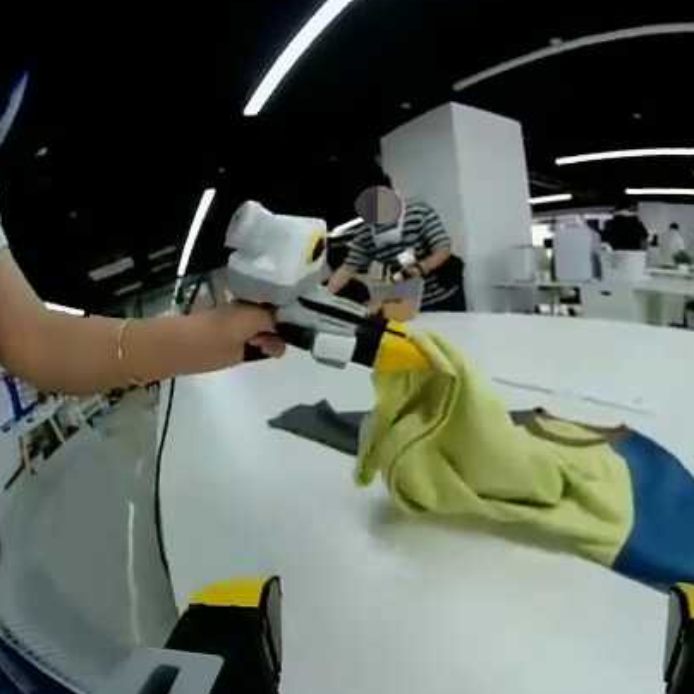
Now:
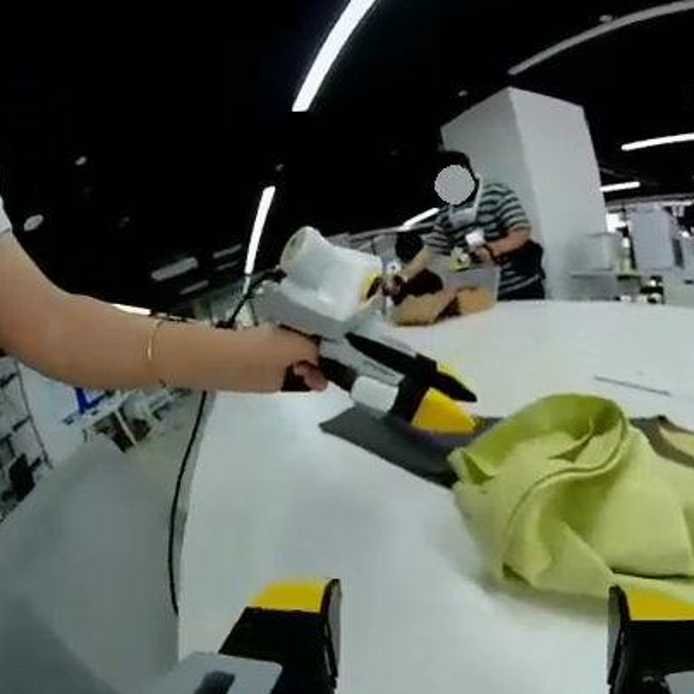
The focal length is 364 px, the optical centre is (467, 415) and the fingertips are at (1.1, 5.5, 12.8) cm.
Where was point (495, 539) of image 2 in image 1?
[389, 471]
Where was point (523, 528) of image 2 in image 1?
[411, 466]
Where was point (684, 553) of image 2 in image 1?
[532, 486]
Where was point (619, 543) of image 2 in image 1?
[482, 477]
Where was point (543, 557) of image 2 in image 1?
[433, 489]
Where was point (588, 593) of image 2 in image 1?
[466, 512]
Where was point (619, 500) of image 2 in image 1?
[479, 446]
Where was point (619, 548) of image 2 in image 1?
[482, 481]
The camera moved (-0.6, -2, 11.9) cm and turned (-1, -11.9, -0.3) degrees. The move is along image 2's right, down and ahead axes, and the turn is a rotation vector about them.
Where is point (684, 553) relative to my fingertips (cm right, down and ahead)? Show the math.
Match in image 1: (532, 486)
Lens distortion: too large to triangulate
Depth: about 16.5 cm
Right of the camera: about 12.0 cm
Down from the camera: about 7.7 cm
Offset = (right, down, depth) - fingertips = (12.0, 7.7, 16.5) - (1.1, 5.5, 12.8) = (10.9, 2.2, 3.7) cm
If I closed now, would that point be between the fingertips? no
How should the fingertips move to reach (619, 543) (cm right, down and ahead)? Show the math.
Match in image 1: (482, 477)
Lens distortion: too large to triangulate
Depth: about 18.8 cm
Right of the camera: about 8.8 cm
Down from the camera: about 7.4 cm
Offset = (right, down, depth) - fingertips = (8.8, 7.4, 18.8) - (1.1, 5.5, 12.8) = (7.7, 1.9, 6.0) cm
If I closed now, would that point be between the fingertips? no
